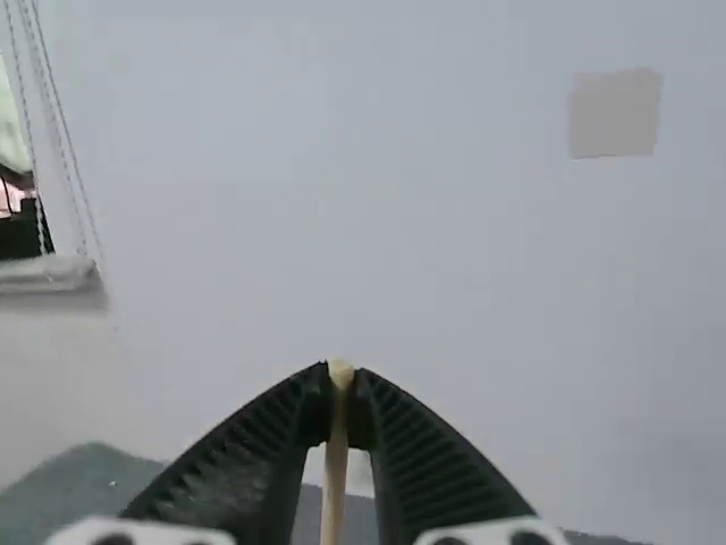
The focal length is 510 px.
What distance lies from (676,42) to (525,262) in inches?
7.15

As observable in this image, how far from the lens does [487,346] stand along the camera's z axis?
45.7cm

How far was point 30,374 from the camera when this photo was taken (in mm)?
701

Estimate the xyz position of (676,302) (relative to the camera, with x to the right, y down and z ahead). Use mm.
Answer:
(226, 22, 385)

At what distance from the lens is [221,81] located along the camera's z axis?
1.508ft

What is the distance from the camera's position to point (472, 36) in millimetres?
378

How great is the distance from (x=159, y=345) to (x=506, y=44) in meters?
0.488

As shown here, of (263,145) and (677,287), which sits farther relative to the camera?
(263,145)

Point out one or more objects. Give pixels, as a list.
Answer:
- single chopstick [334,476]

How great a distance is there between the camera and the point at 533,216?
0.405 meters

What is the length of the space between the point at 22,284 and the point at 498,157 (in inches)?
21.95

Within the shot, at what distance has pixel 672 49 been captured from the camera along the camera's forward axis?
338mm

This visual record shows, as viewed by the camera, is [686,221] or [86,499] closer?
[686,221]

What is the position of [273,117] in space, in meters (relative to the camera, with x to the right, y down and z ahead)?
(-0.090, -0.138, 0.456)

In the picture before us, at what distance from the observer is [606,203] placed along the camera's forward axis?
0.383 metres

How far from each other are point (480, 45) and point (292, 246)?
0.243 meters

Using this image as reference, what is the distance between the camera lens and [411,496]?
8.4 centimetres

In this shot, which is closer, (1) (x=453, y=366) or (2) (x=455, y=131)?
(2) (x=455, y=131)
